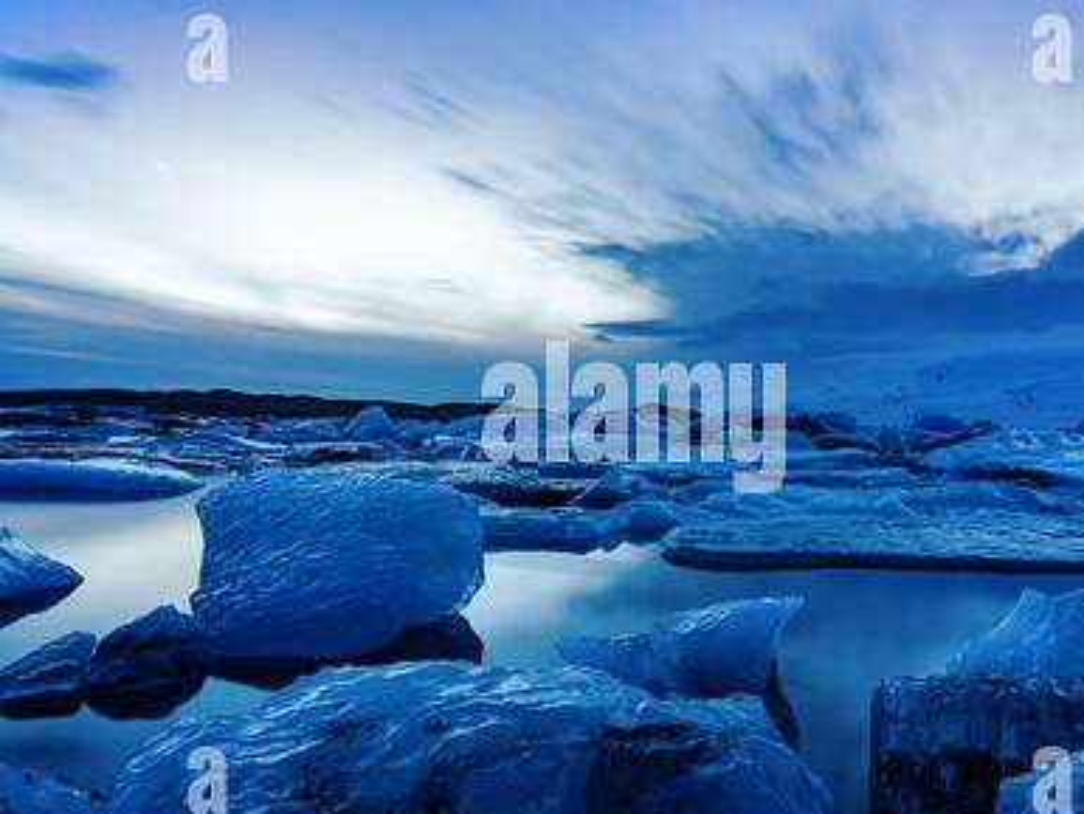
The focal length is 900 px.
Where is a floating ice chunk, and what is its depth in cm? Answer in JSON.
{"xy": [480, 764], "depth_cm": 156.0}
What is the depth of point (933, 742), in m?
1.778
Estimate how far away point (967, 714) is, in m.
1.821
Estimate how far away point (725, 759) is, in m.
1.560
